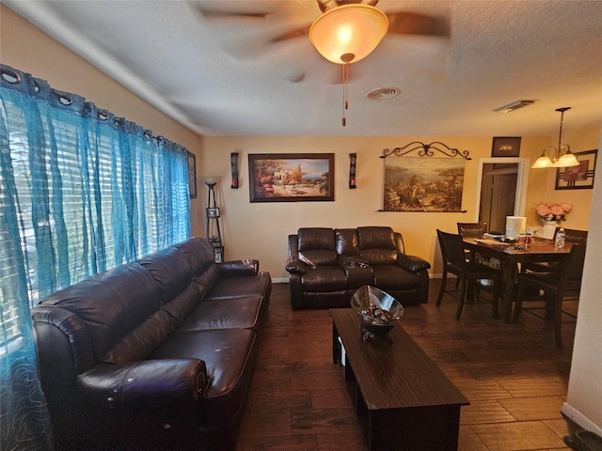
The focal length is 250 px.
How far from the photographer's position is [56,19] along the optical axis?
4.60ft

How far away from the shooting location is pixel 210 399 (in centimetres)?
127

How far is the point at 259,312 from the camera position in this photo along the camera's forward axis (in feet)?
7.27

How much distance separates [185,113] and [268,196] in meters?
1.68

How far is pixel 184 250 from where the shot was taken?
2594mm

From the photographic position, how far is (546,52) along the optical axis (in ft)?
5.59

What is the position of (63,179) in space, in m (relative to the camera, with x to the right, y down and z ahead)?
(-1.48, -0.28, 1.56)

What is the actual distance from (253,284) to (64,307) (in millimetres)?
1665

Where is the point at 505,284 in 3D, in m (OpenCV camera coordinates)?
(2.33, 0.67, 2.85)

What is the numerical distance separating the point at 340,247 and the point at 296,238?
70 cm

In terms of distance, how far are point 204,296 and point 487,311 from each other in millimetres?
3354

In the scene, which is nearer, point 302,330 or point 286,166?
point 302,330

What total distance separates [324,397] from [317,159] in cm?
328

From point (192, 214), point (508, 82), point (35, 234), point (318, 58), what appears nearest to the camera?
point (35, 234)

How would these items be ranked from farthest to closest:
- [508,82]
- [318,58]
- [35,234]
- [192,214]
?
[192,214] > [508,82] > [318,58] > [35,234]

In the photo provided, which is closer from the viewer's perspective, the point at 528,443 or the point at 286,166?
the point at 528,443

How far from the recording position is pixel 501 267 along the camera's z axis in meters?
2.91

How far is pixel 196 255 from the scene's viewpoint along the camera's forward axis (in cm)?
271

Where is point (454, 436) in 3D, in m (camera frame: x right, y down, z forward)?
(0.77, 1.06, 1.26)

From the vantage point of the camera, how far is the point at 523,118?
3.19 m

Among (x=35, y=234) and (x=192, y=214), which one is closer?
(x=35, y=234)

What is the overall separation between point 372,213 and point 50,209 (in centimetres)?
391

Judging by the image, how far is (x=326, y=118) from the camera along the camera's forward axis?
3.19 m
